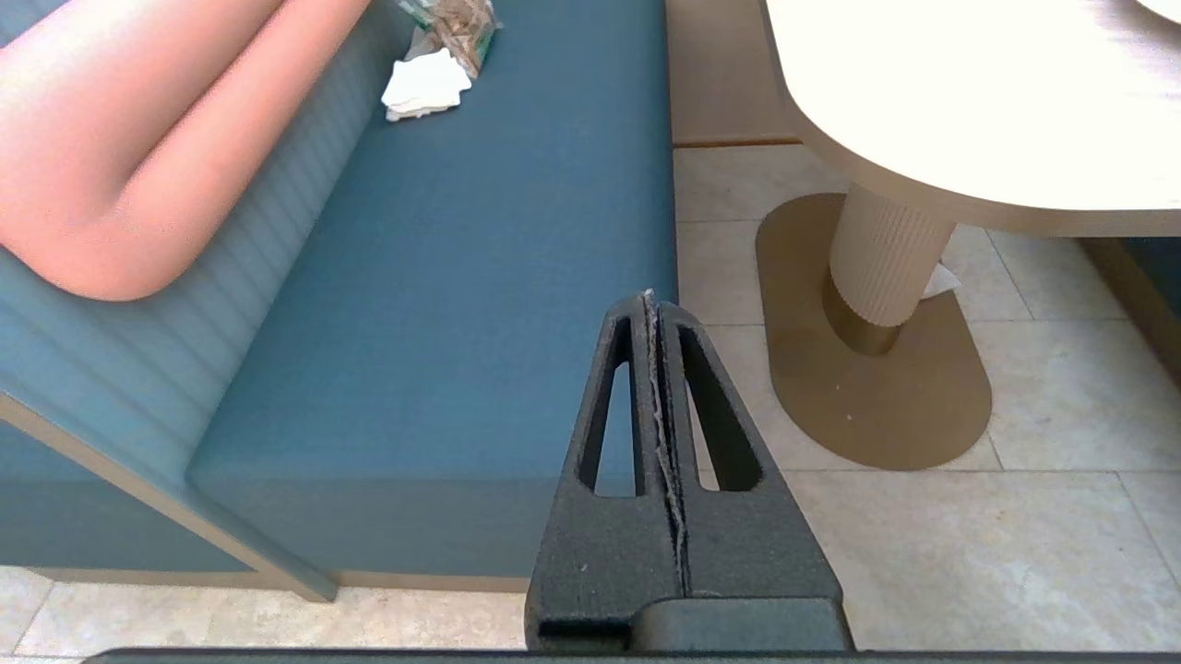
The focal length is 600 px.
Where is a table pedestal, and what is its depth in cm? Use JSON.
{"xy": [879, 381], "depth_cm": 106.3}
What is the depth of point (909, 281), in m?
0.97
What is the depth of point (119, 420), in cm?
52.6
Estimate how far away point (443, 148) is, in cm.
88.7
